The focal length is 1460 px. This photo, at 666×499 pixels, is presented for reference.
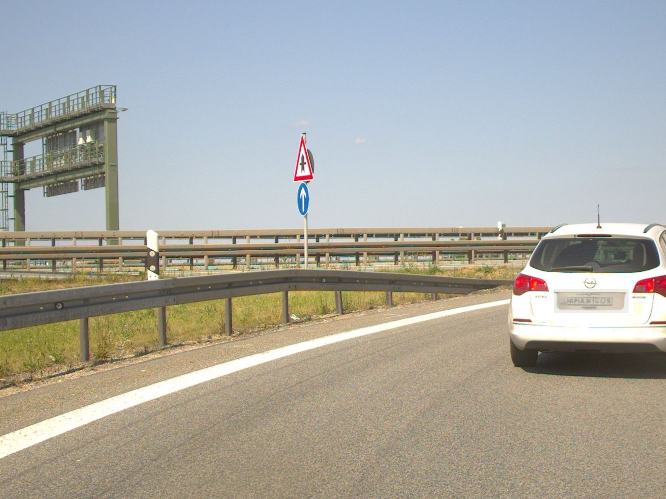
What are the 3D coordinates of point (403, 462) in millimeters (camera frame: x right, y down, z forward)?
(432, 1293, 8902)

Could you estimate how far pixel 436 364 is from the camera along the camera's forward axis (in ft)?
47.5

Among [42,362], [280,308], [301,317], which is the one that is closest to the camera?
[42,362]

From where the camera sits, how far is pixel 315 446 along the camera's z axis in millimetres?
9474

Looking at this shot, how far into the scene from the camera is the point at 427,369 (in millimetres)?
14052

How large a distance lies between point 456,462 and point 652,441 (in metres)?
1.87

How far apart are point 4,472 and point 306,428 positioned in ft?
8.97

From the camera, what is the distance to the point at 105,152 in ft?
261

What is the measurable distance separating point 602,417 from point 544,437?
124 cm

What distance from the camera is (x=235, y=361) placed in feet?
46.6

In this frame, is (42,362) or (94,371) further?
(42,362)

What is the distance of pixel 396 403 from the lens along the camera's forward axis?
1164cm

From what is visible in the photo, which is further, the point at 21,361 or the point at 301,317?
the point at 301,317

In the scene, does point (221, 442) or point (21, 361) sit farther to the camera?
point (21, 361)

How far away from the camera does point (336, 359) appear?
578 inches

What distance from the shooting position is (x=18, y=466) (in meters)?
8.44

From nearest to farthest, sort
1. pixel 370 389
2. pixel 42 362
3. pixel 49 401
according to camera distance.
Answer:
pixel 49 401 → pixel 370 389 → pixel 42 362

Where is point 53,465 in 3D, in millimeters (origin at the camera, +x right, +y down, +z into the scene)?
(-1636, 1256, 8532)

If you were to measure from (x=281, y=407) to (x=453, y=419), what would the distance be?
1336mm

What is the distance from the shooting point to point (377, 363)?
14652 millimetres

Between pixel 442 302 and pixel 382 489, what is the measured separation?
50.0 ft

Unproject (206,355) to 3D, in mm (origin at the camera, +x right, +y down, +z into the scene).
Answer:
(-1267, 1055, 14630)

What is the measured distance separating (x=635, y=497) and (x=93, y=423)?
12.7 feet
